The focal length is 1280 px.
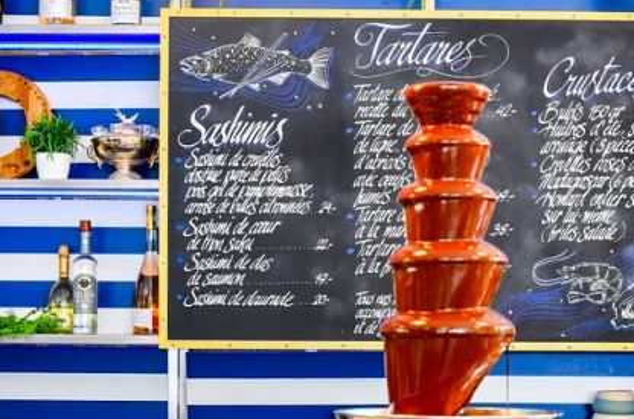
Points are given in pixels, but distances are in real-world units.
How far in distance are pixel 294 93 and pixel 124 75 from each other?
61cm

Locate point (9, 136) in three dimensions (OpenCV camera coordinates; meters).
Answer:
(-1.00, -0.24, 4.25)

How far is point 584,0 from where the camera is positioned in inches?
165

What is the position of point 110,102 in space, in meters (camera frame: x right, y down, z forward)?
(-0.67, -0.35, 4.24)

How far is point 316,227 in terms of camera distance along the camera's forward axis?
13.0ft

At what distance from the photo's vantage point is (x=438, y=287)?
5.30 ft

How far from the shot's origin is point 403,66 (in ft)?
13.1

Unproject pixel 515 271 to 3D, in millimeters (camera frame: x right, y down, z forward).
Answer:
(617, 194, 3935)

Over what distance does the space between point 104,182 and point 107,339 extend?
473 mm

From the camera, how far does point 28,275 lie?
166 inches

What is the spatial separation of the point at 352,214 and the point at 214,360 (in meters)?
0.69

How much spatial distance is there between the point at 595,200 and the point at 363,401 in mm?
991

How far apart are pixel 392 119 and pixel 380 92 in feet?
0.31

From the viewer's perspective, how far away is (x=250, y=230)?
13.1ft

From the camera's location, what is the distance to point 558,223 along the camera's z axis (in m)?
3.94

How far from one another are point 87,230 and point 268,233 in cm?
59

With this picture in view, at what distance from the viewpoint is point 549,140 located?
396 centimetres

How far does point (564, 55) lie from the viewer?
3.98m
